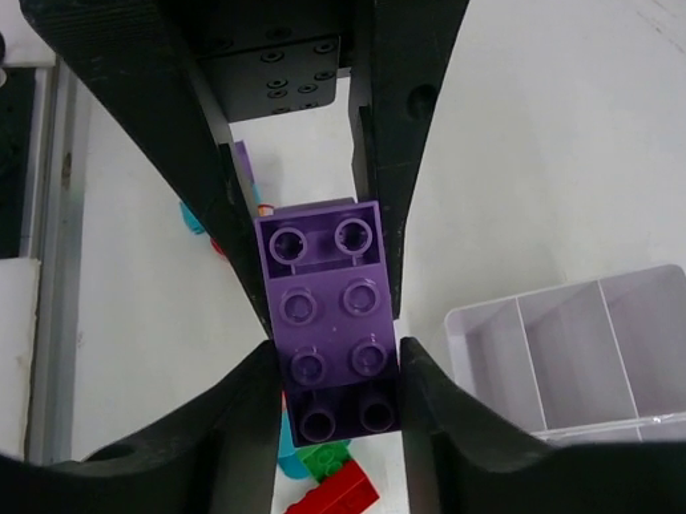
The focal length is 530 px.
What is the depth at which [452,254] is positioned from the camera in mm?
471

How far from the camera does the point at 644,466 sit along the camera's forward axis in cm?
3.2

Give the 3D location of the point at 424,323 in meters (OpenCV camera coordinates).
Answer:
(0.070, 0.057, 0.445)

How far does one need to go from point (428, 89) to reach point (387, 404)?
8.1 centimetres

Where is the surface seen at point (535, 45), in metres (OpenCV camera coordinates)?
(0.208, -0.228, 0.570)

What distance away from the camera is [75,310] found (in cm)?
43.8

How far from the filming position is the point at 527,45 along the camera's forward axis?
569mm

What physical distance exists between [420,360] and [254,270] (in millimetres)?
59

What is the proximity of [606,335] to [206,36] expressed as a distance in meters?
0.309

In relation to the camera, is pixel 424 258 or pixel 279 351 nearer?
pixel 279 351

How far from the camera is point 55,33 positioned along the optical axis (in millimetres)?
97

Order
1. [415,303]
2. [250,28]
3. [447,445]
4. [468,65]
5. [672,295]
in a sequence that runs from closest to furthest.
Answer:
[447,445], [250,28], [672,295], [415,303], [468,65]

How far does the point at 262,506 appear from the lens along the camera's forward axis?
3.78 inches

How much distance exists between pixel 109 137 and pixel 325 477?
1.193ft

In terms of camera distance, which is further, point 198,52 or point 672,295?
point 672,295

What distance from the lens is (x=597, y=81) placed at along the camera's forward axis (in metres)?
0.555

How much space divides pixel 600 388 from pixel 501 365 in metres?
0.069

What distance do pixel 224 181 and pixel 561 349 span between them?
1.119 ft

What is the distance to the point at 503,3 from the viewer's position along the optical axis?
1.941 feet

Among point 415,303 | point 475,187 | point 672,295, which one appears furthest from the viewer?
point 475,187

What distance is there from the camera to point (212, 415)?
0.299ft

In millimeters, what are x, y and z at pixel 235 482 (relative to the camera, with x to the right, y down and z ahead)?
(-16, 34, 78)

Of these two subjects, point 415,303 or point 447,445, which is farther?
point 415,303
